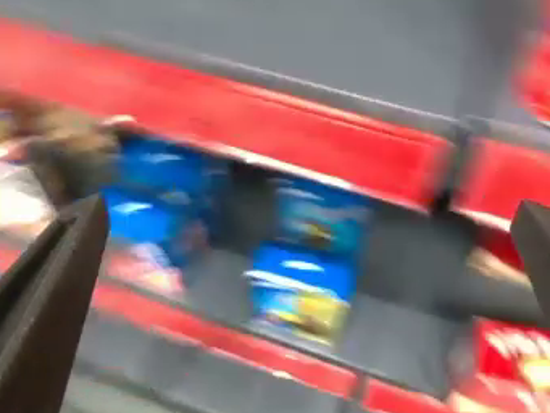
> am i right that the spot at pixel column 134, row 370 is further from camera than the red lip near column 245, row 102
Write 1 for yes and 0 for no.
1
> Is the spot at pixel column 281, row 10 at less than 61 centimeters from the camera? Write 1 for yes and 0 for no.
1
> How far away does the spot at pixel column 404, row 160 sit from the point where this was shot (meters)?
Around 0.261 meters.
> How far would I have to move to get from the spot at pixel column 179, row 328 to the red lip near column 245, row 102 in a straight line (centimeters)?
Around 37.4 centimeters.
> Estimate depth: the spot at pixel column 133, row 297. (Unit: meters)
Around 0.593 meters.
